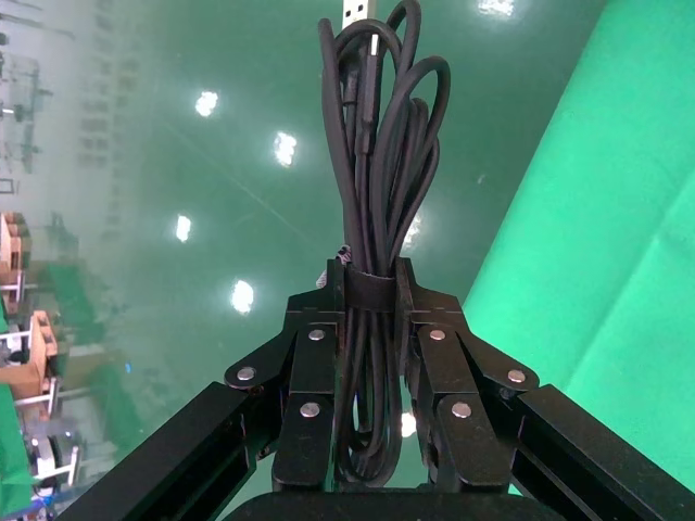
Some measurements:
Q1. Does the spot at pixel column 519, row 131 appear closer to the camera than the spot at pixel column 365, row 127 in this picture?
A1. no

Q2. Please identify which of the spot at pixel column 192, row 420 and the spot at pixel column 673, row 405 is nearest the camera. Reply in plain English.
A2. Of the spot at pixel column 192, row 420 and the spot at pixel column 673, row 405, nearest the camera position is the spot at pixel column 192, row 420.

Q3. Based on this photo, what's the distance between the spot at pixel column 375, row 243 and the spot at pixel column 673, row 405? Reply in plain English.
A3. The real-world distance between the spot at pixel column 375, row 243 and the spot at pixel column 673, row 405 is approximately 30.5 centimeters.

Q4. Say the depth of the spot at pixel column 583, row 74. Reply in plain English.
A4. The range from the camera to the spot at pixel column 583, row 74 is 36.5 centimeters.

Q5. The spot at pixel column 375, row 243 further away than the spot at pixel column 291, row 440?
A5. yes

